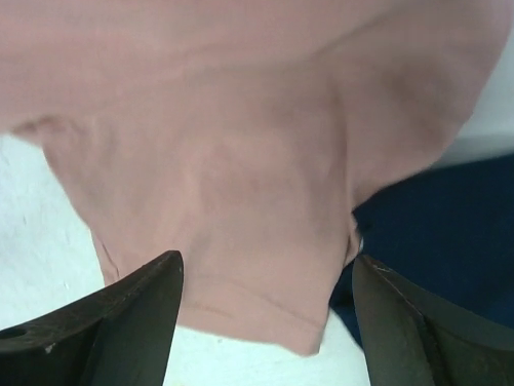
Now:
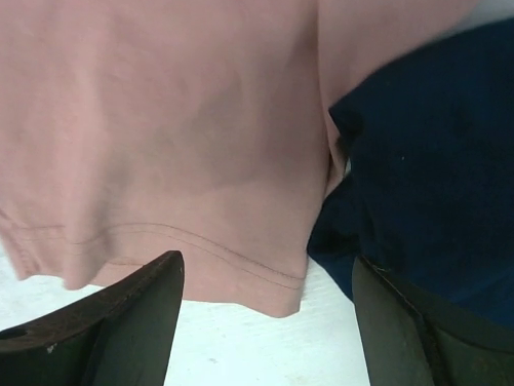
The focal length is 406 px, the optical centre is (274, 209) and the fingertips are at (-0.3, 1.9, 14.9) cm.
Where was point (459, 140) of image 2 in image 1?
[434, 235]
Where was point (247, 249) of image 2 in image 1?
[284, 301]
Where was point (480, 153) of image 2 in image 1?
[448, 244]
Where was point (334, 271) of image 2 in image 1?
[349, 322]
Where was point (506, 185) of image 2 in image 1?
[467, 266]
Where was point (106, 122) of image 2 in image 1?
[198, 206]
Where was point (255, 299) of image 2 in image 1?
[286, 340]
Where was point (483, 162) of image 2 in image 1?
[451, 250]
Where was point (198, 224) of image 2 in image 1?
[250, 279]
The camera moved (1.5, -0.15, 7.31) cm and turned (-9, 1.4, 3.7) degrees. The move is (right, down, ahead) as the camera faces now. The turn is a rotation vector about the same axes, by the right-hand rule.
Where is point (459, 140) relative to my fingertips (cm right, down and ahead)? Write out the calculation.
In image 1: (434, 235)
Lens distortion: small
Without the rotation = (434, 235) rotated by (9, -1.4, -3.7) degrees = (423, 161)
Parallax in x = 423 - 459 = -36 px
Pixels from centre = 423 - 274 = 149 px
Depth = (focal length * move right - pixels from centre * move ahead) / parallax = (406 * 1.5 - 149 * 7.31) / (-36) = (609 - 1089.19) / (-36) = -480.19 / (-36) = 13.3 cm
Right of the camera = (x - centre x) * depth / focal length = (459 - 274) * 13.3 / 406 = 6.1 cm
Down from the camera = (y - centre y) * depth / focal length = (140 - 209) * 13.3 / 406 = -2.3 cm
Offset = (right, down, depth) - fingertips = (6.1, -2.3, 13.3) - (-0.3, 1.9, 14.9) = (6.4, -4.2, -1.6) cm
Would closing now pinch that exact spot? no
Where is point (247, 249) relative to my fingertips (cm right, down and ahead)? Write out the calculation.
In image 1: (284, 301)
Lens distortion: small
Without the rotation = (284, 301) rotated by (9, -1.4, -3.7) degrees = (278, 235)
Parallax in x = 278 - 247 = 31 px
Pixels from centre = 278 - 274 = 4 px
Depth = (focal length * move right - pixels from centre * move ahead) / parallax = (406 * 1.5 - 4 * 7.31) / 31 = (609 - 29.24) / 31 = 579.76 / 31 = 18.7 cm
Right of the camera = (x - centre x) * depth / focal length = (247 - 274) * 18.7 / 406 = -1.2 cm
Down from the camera = (y - centre y) * depth / focal length = (249 - 209) * 18.7 / 406 = 1.8 cm
Offset = (right, down, depth) - fingertips = (-1.2, 1.8, 18.7) - (-0.3, 1.9, 14.9) = (-0.9, -0.1, 3.8) cm
Would closing now pinch that exact spot? no
